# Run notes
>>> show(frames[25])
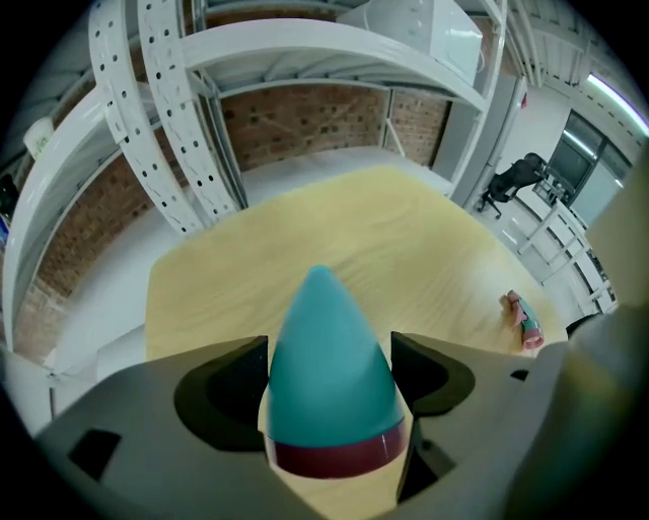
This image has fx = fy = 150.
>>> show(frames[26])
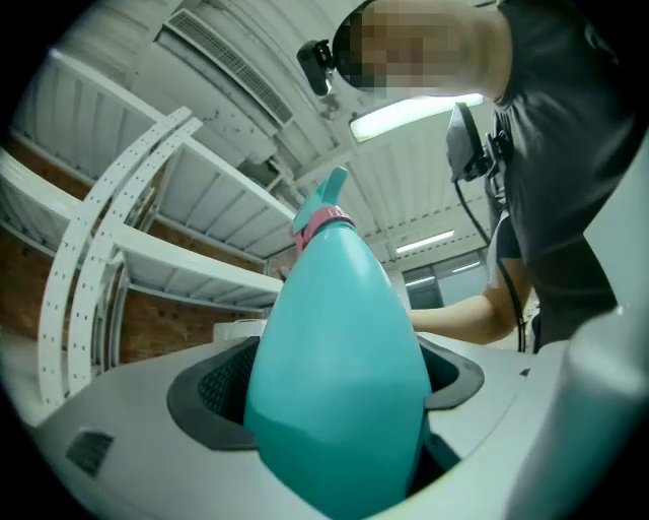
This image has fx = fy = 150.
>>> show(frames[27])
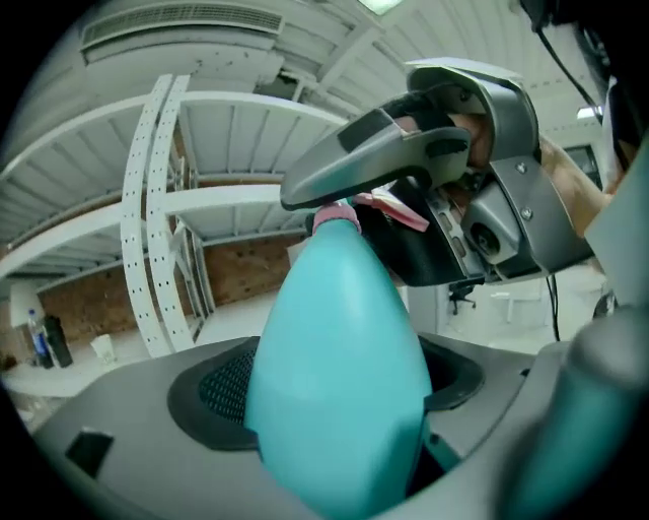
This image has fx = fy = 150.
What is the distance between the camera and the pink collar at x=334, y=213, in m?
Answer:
0.11
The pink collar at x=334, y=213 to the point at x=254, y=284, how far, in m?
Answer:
1.02
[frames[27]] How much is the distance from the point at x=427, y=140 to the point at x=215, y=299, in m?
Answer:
1.12
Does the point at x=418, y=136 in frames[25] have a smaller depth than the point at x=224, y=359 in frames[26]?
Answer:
No.
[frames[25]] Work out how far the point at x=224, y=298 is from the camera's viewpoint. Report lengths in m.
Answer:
0.17
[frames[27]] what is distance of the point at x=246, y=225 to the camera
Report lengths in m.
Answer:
0.77
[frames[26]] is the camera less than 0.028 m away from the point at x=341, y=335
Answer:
No.
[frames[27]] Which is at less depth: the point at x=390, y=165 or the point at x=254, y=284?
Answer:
point at x=390, y=165
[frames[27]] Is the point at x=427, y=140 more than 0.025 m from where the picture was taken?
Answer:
Yes.
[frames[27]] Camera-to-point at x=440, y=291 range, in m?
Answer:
1.44
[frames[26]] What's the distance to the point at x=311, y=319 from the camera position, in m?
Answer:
0.07
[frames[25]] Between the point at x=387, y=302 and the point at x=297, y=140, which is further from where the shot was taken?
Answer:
point at x=297, y=140
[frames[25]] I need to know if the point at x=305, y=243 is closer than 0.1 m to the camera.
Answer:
No.
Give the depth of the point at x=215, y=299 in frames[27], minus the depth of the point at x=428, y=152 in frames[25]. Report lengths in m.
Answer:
-0.42
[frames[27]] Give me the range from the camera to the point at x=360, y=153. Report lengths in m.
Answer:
0.06
